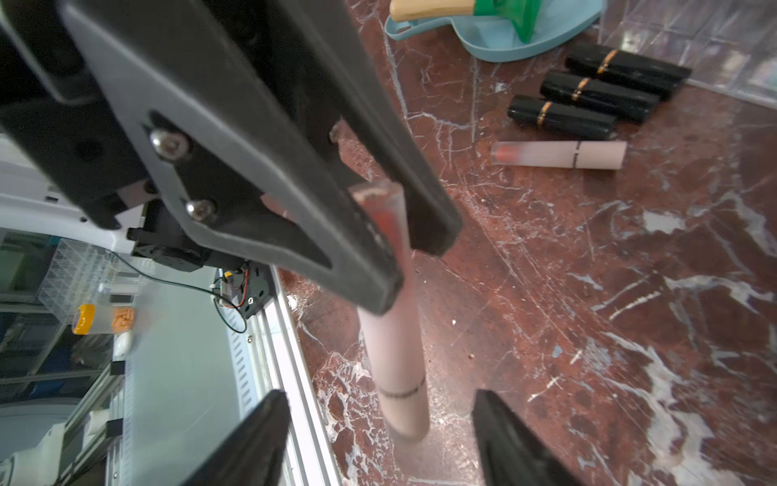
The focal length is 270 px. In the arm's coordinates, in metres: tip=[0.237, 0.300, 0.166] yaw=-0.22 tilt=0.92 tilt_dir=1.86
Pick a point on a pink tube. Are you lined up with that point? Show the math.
Pink tube: pixel (392, 331)
Spot straight below the gripper: (381, 400)
Error right in the image ≈ 0.016 m
Error up in the image ≈ 0.021 m
Image right, in the arm's axes = (cos(yaw), sin(yaw)) = (cos(-0.22), sin(-0.22)) = (0.976, -0.218)
Image up, in the arm's axes = (-sin(yaw), cos(yaw)) = (0.218, 0.976)
Move = error right × image right + error up × image up = 0.016 × (0.976, -0.218) + 0.021 × (0.218, 0.976) = (0.020, 0.017) m
Goal = tip + move = (0.237, 0.300) + (0.020, 0.017) = (0.257, 0.317) m
Length of the move = √(0.020² + 0.017²) = 0.026 m
Lined up (within 0.02 m)? 0.026 ≥ 0.02, so no
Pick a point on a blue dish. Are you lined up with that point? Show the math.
Blue dish: pixel (492, 43)
Spot straight below the gripper: (381, 400)
Error right in the image ≈ 0.038 m
Error up in the image ≈ 0.294 m
Image right, in the arm's axes = (cos(yaw), sin(yaw)) = (cos(-0.22), sin(-0.22)) = (0.976, -0.218)
Image up, in the arm's axes = (-sin(yaw), cos(yaw)) = (0.218, 0.976)
Move = error right × image right + error up × image up = 0.038 × (0.976, -0.218) + 0.294 × (0.218, 0.976) = (0.101, 0.279) m
Goal = tip + move = (0.237, 0.300) + (0.101, 0.279) = (0.338, 0.579) m
Length of the move = √(0.101² + 0.279²) = 0.297 m
Lined up (within 0.02 m)? 0.297 ≥ 0.02, so no
